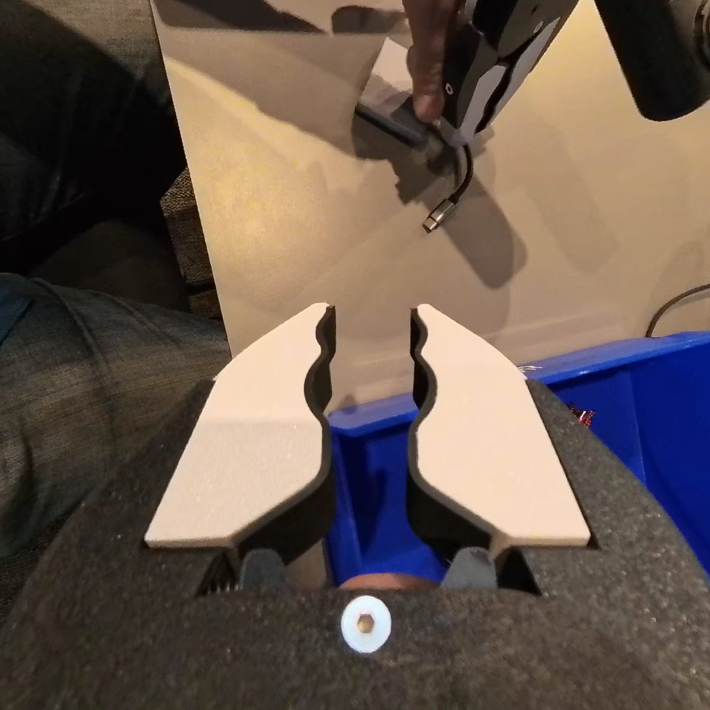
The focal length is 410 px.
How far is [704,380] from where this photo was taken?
11.19 inches

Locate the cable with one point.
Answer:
(463, 180)

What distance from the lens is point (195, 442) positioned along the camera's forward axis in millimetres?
82

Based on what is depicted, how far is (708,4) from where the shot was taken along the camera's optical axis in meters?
0.129

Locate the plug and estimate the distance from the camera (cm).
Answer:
(440, 216), 29.3 cm

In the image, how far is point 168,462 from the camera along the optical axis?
0.255ft

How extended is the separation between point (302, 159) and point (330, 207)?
0.037 meters

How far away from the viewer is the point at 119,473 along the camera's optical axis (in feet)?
0.251

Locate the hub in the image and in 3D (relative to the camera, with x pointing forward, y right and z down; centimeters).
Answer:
[392,121], at (28.2, 2.8, -16.7)

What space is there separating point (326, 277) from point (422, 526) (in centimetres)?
23.0

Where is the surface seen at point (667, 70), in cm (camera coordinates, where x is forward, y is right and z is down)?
(14.2, 11.8, -10.7)

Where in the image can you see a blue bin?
(682, 454)

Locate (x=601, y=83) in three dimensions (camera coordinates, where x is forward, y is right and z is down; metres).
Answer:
(0.324, 0.211, -0.232)

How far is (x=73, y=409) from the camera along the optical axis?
372 mm

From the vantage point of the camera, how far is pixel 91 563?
0.209 feet

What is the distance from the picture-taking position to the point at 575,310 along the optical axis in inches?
13.07

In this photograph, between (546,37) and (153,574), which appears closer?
(153,574)

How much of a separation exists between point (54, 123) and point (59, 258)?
0.152 m

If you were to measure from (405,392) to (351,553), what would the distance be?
113 millimetres

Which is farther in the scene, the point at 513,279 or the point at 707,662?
the point at 513,279

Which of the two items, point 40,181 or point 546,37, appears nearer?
point 546,37
